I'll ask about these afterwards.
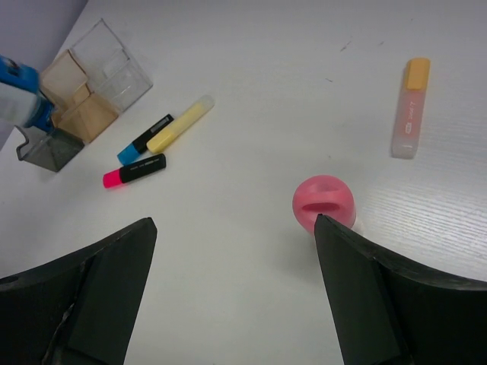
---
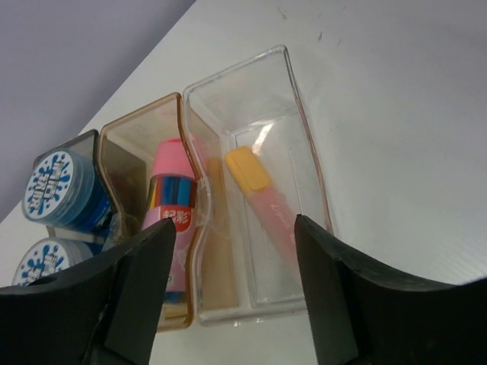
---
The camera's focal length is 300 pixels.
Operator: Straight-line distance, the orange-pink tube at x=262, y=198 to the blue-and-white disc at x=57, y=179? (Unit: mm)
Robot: 161 mm
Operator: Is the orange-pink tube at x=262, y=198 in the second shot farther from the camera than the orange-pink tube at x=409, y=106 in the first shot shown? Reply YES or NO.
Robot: NO
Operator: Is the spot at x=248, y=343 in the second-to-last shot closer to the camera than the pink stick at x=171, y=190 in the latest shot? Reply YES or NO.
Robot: NO
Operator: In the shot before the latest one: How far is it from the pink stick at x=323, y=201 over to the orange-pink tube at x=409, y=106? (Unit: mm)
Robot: 195 mm
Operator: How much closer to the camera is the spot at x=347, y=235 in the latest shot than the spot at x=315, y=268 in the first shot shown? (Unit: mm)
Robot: 112 mm
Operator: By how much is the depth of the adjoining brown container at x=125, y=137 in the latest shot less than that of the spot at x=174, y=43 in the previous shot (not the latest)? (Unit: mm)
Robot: 278 mm
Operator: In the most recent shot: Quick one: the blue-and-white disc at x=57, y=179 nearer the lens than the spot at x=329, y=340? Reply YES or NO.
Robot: NO
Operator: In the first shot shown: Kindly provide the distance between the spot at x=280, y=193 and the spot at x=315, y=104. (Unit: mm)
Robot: 123 mm
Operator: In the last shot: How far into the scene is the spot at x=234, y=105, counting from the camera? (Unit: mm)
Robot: 233 mm
